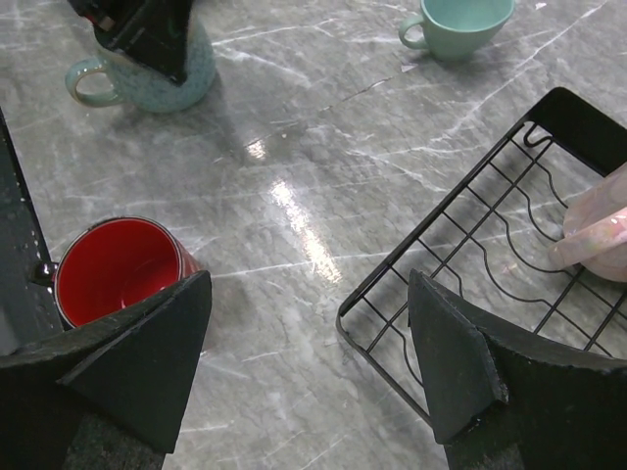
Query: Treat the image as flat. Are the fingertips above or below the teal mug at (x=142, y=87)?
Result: below
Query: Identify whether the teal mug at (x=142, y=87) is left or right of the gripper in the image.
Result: left
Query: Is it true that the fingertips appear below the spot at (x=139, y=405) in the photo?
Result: no
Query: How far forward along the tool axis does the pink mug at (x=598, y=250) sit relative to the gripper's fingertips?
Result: approx. 7 cm
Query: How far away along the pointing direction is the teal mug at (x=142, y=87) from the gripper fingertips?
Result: approx. 25 cm
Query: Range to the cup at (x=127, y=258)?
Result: approx. 32 cm
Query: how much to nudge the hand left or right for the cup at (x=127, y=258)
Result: left by 16 cm
